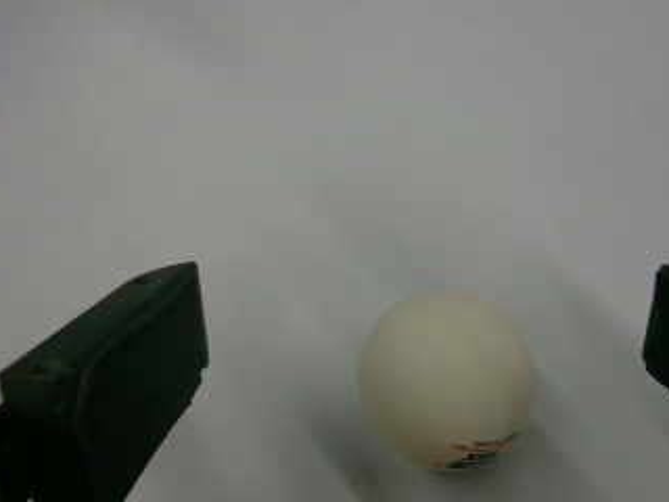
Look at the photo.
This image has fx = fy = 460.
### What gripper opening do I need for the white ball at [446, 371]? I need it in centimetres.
About 3.7 centimetres.

